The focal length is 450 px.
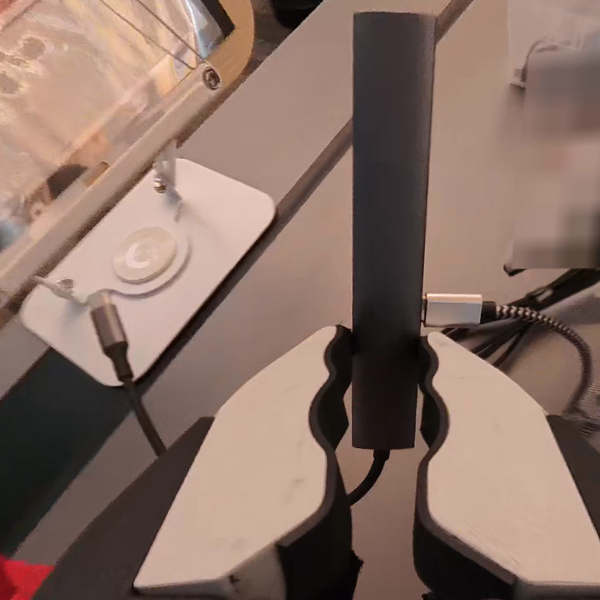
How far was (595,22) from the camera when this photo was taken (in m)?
0.35

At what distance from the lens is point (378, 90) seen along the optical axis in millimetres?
121

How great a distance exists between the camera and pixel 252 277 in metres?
0.43

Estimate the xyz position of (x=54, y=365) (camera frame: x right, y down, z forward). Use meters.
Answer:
(-0.208, 0.065, 0.447)

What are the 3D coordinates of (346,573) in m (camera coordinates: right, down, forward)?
(0.031, 0.177, 0.266)

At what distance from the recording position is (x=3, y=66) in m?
0.29

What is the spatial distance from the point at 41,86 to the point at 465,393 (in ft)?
0.99

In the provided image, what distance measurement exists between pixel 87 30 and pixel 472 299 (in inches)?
11.29

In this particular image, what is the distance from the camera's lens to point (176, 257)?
45.9 cm

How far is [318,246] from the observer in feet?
1.38

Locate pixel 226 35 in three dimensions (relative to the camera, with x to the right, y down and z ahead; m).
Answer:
(-0.041, -0.174, 0.354)

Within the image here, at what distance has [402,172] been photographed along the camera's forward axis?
4.83 inches

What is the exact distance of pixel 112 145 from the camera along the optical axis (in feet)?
1.06

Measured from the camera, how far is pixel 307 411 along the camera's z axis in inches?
3.70

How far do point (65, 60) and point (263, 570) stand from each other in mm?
320
